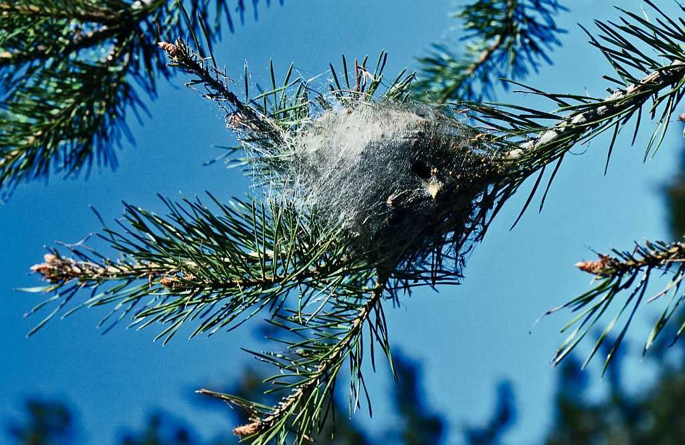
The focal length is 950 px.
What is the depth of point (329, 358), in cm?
70.6
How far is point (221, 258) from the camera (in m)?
0.70
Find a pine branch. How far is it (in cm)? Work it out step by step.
Location: (312, 379)
Edge pixels: (254, 442), (386, 279)
Span in pixels = sqrt((386 - 254)^2 + (442 - 279)^2) = 210 px
Actual span ≈ 15.5 cm
Distance = focal length * actual span / span in pixels = 950 * 15.5 / 210 = 70.1 cm
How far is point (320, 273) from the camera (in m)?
0.69
